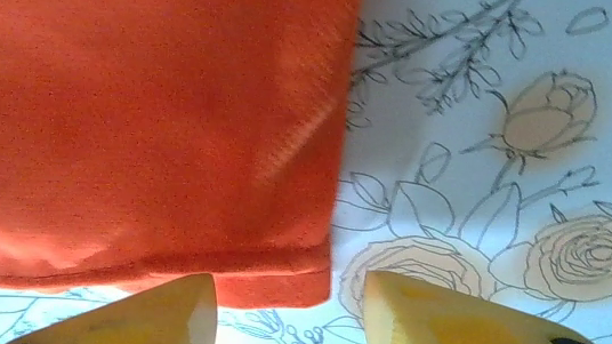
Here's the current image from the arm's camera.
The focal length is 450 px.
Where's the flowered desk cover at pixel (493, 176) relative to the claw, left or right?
right

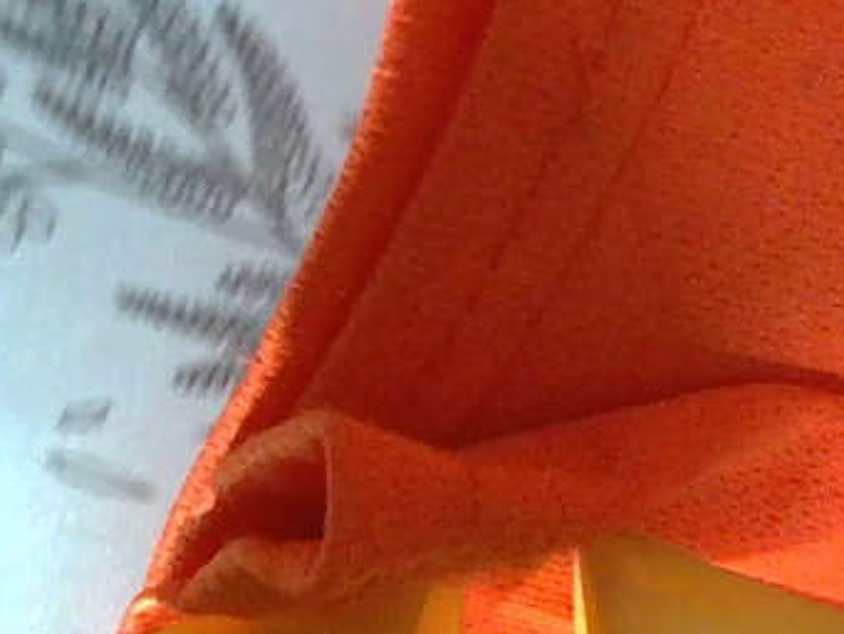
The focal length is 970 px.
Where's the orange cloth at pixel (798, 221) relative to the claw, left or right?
right

